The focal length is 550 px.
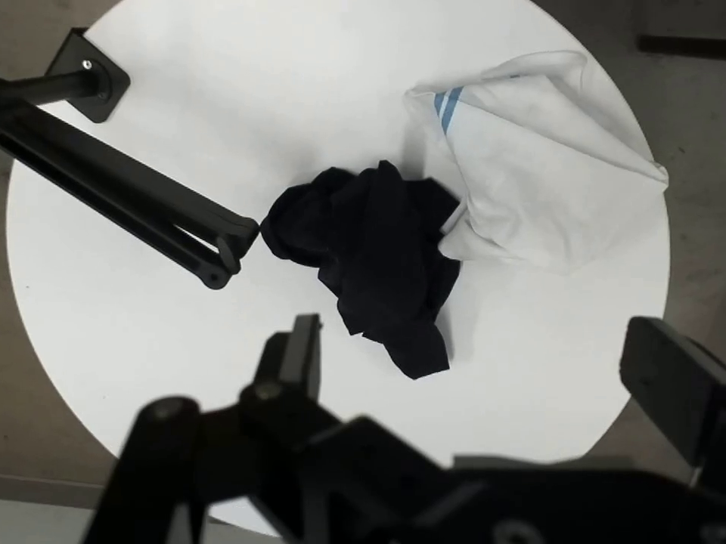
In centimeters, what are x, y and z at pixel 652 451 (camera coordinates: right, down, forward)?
(94.2, 58.5, 180.6)

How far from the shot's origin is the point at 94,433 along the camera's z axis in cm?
91.5

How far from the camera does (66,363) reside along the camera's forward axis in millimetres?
866

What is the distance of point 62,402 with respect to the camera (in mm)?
1935

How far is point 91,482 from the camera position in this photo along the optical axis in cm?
207.2

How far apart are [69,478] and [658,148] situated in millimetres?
2240

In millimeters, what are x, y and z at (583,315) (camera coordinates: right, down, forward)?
(300, 59, 755)

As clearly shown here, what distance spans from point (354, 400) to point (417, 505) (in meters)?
0.783

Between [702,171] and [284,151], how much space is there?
1.195 metres

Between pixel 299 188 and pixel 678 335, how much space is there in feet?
1.986

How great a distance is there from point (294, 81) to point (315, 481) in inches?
25.37

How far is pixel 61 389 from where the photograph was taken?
88.6 centimetres

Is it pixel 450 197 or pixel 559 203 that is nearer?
pixel 559 203

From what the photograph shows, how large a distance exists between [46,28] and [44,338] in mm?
974

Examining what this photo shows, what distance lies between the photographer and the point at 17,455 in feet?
6.718

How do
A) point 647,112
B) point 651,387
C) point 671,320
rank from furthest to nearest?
point 671,320
point 647,112
point 651,387

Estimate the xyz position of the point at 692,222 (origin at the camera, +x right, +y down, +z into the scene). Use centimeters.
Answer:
(87.1, -13.1, 146.8)

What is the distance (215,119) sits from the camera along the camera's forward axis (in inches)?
27.60

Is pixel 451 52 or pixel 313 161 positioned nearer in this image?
pixel 451 52

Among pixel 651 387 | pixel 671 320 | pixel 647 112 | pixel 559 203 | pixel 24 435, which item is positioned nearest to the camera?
pixel 651 387

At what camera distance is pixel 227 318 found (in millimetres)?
811

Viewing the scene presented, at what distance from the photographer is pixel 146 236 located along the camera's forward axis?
48.5 cm

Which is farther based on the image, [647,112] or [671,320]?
[671,320]
